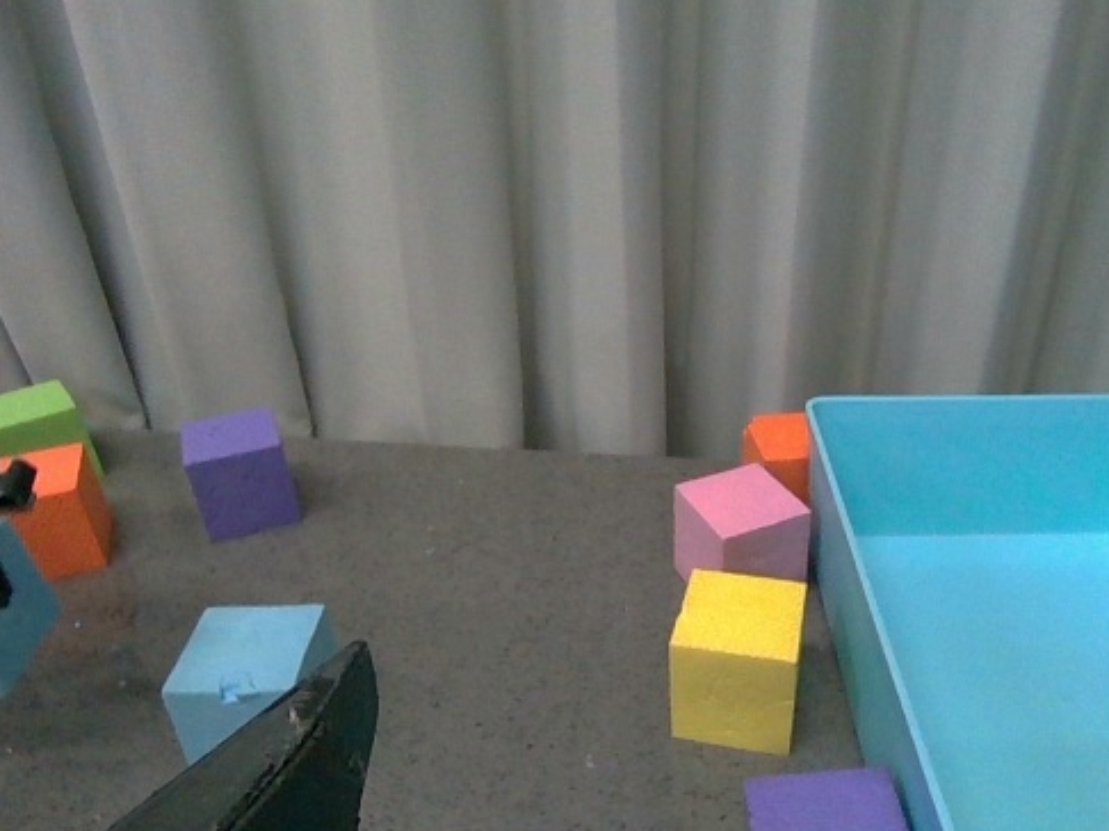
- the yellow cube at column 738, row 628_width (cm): 5.9
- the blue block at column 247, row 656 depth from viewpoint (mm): 417
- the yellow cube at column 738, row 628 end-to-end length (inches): 3.3
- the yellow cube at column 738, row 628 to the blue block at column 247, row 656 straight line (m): 0.227
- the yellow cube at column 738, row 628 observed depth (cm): 42.7
